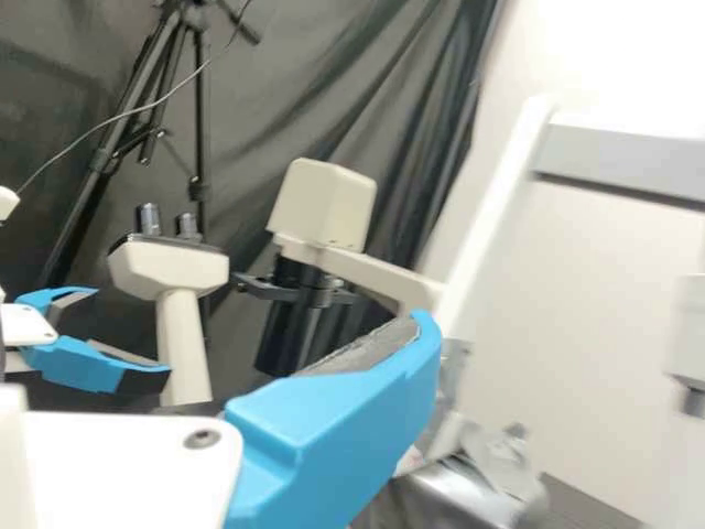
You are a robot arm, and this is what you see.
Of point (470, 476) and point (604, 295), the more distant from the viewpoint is point (604, 295).
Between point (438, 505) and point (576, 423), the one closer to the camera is point (438, 505).
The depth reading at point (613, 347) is 42.9 inches.
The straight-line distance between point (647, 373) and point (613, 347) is 3.2 inches.
